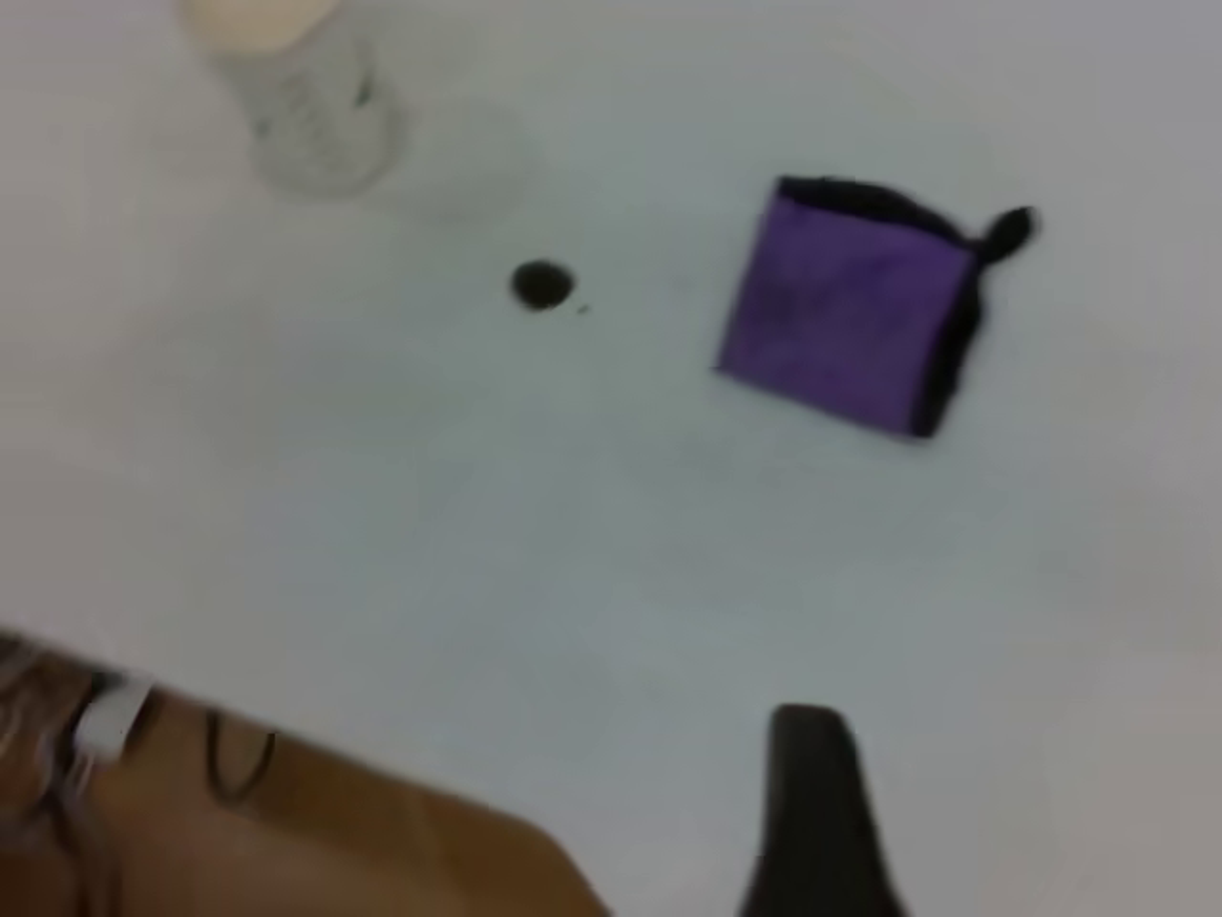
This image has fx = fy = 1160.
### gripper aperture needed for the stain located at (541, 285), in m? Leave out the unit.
0.033

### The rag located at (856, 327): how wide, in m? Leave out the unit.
0.114

